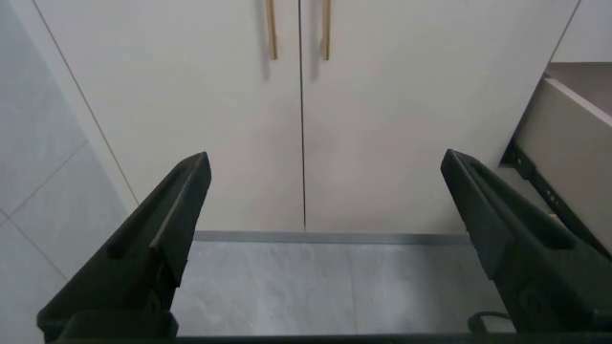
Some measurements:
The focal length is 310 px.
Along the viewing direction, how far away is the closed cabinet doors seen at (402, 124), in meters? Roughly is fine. About 0.53 meters.
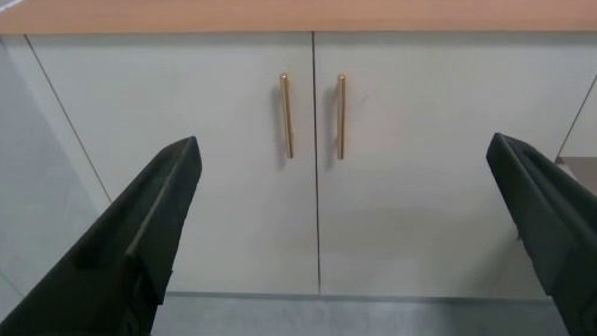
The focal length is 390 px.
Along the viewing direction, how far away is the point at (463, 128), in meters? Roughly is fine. About 0.53 meters.
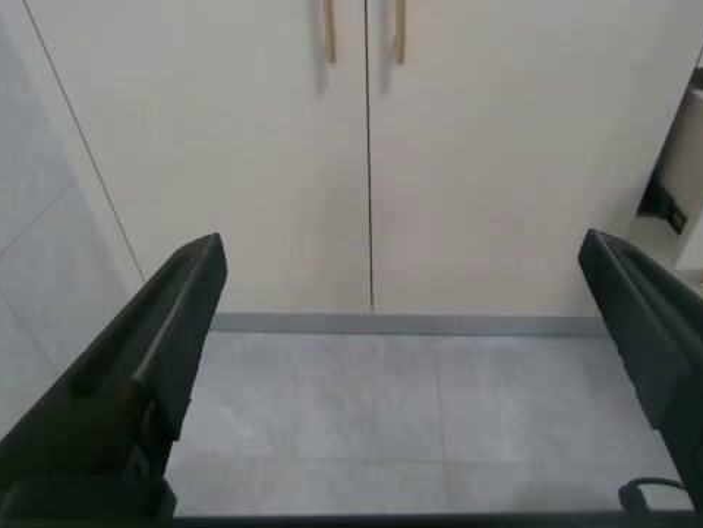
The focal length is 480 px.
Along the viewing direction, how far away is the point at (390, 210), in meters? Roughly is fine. About 0.66 meters.
